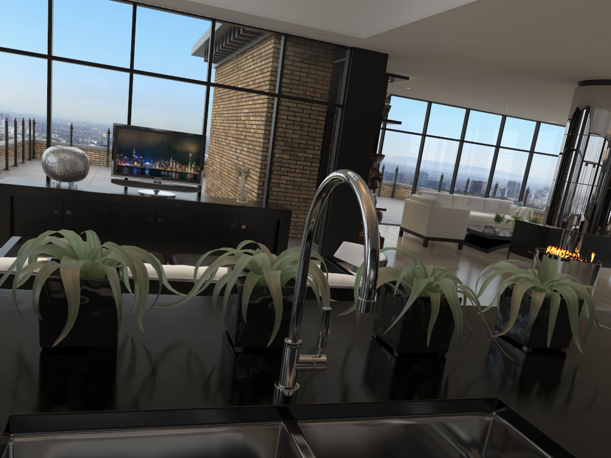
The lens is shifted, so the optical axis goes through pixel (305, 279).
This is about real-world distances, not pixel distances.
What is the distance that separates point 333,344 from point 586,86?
682 centimetres

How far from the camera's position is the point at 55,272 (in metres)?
1.08

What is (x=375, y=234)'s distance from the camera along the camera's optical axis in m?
0.66

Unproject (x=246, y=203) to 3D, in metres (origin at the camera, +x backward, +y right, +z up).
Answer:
(-6.17, -0.70, 0.89)

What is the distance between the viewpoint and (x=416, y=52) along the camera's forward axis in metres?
6.33

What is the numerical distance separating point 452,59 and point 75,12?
432cm

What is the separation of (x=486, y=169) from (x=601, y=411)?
12120 mm

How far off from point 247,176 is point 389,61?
2734 millimetres

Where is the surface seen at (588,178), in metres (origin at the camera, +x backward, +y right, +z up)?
(-6.57, 3.52, 1.26)

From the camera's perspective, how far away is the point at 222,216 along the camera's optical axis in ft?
19.6

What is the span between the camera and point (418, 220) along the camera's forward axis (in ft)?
31.8

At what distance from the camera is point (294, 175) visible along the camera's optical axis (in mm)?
6830

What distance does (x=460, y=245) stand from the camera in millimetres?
9708

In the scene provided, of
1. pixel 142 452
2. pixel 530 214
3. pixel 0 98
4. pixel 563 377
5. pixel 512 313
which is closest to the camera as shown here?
pixel 142 452

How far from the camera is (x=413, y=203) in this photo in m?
9.87

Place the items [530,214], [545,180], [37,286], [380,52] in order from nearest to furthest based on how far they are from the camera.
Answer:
[37,286] → [380,52] → [530,214] → [545,180]

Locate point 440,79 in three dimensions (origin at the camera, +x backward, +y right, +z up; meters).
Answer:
(-8.09, 2.07, 3.08)

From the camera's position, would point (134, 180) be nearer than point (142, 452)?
No

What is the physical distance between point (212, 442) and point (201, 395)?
8 cm

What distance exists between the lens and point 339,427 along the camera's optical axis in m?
0.98

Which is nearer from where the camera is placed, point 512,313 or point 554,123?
point 512,313

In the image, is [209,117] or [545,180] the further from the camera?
[545,180]

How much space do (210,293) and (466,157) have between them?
34.6ft
